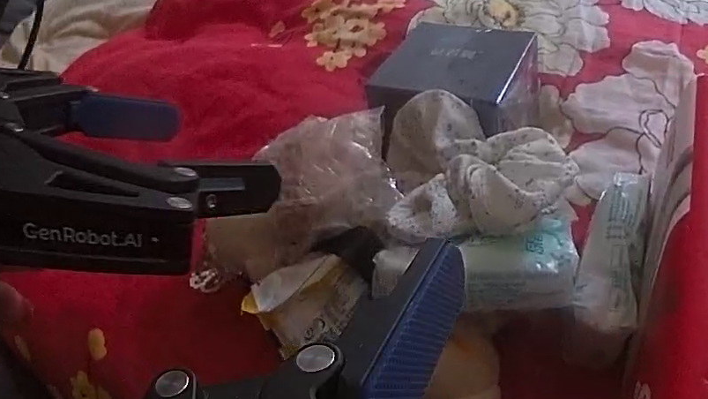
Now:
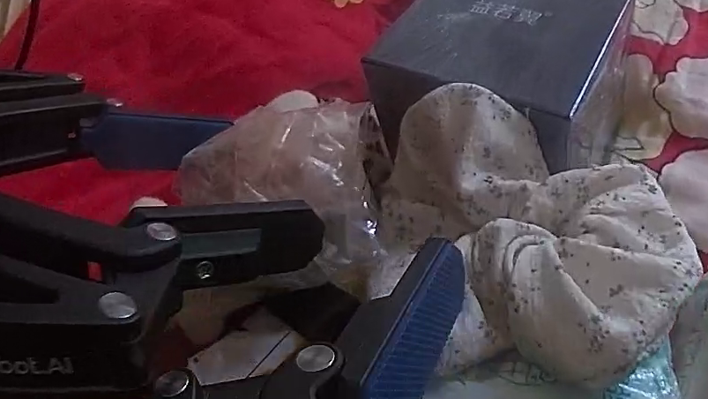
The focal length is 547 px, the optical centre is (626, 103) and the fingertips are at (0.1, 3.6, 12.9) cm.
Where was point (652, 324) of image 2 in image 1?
[550, 192]
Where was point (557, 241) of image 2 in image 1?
[495, 165]
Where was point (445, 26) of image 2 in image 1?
[413, 65]
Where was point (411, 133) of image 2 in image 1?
[400, 126]
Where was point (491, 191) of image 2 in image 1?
[454, 146]
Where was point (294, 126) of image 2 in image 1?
[338, 124]
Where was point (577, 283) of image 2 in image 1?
[506, 177]
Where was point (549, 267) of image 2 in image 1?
[490, 172]
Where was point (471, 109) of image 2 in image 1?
[438, 103]
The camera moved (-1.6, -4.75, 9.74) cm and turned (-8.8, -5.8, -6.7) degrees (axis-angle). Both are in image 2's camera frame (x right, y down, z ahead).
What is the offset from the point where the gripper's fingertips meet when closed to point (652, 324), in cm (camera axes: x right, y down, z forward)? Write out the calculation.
In image 1: (550, 192)
Lens distortion: small
Without the rotation = (550, 192) rotated by (8.8, 5.8, 6.7) degrees = (602, 101)
Disparity in y = 101 − 324 = -223 px
Pixels from centre = 101 − 103 = -2 px
Depth = (focal length × move down − pixels from centre × move ahead) / disparity = (547 × (-4.75) − (-2) × 9.74) / (-223) = (-2598.25 − (-19.48)) / (-223) = -2578.77 / (-223) = 11.6 cm
Right of the camera ≈ 0.6 cm
Down from the camera ≈ 5.0 cm
From the fingertips = (right, down, depth) − fingertips = (0.6, 5.0, 11.6) − (0.1, 3.6, 12.9) = (0.5, 1.4, -1.3) cm
If I closed now, would that point be between the fingertips? yes
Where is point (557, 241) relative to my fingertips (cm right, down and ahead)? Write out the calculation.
In image 1: (495, 165)
Lens distortion: small
Without the rotation = (495, 165) rotated by (8.8, 5.8, 6.7) degrees = (551, 68)
Disparity in y = 68 − 241 = -173 px
Pixels from centre = 68 − 103 = -35 px
Depth = (focal length × move down − pixels from centre × move ahead) / disparity = (547 × (-4.75) − (-35) × 9.74) / (-173) = (-2598.25 − (-340.9)) / (-173) = -2257.35 / (-173) = 13.0 cm
Right of the camera = (x − centre x) × depth / focal length = (557 − 626) × 13.0 / 547 = -1.6 cm
Down from the camera = (y − centre y) × depth / focal length = (241 − 103) × 13.0 / 547 = 3.3 cm
From the fingertips = (right, down, depth) − fingertips = (-1.6, 3.3, 13.0) − (0.1, 3.6, 12.9) = (-1.7, -0.3, 0.1) cm
If I closed now, would that point be between the fingertips? yes
